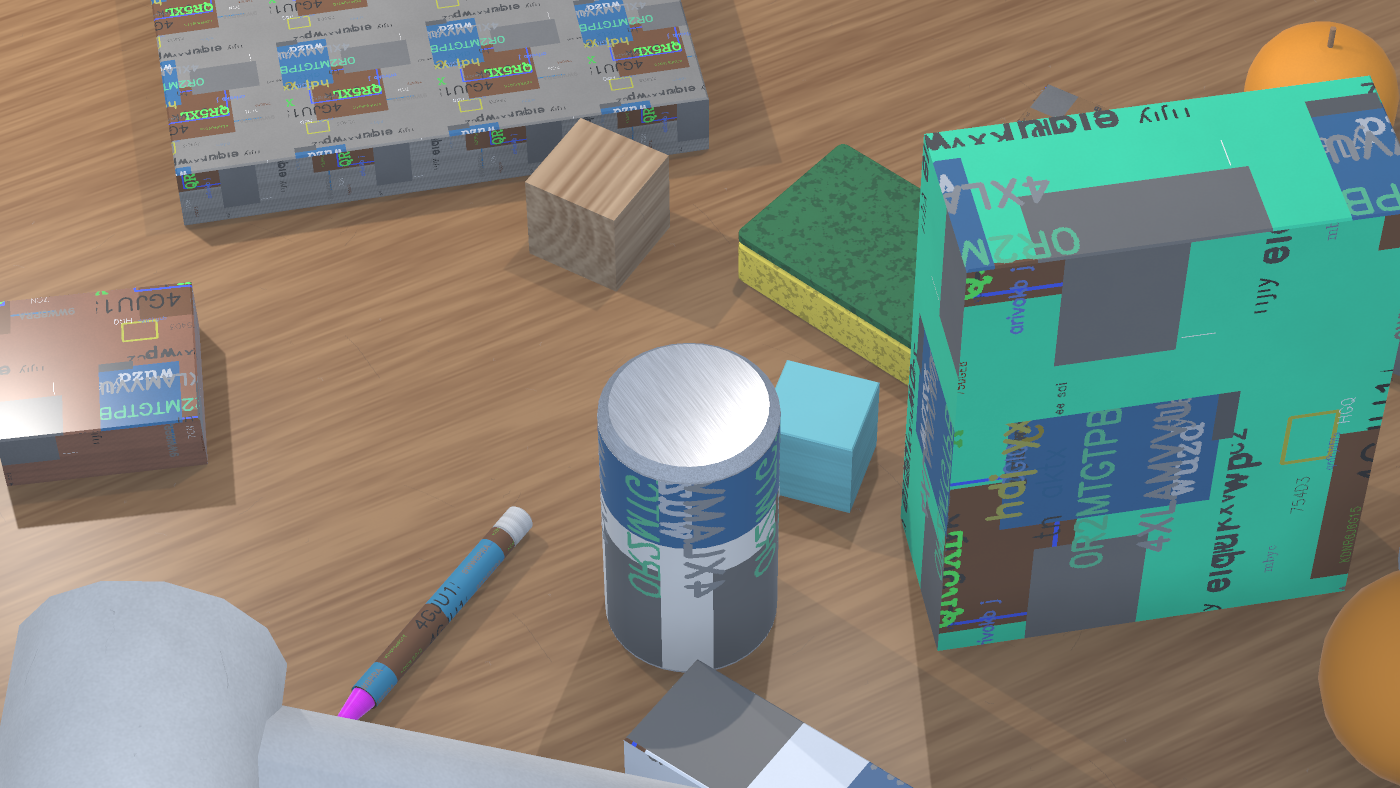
Query: The box at (101, 384) from the cube at (598, 204), distance?
(A) 0.79 m (B) 0.41 m (C) 0.21 m
Result: (C) 0.21 m
Query: distance from camera to the cube at (598, 204)?
(A) 1.44 m (B) 2.24 m (C) 0.59 m (D) 0.92 m
Result: (A) 1.44 m
Query: So how far away from us is the box at (101, 384) in this picture?
(A) 0.71 m (B) 1.40 m
Result: (B) 1.40 m
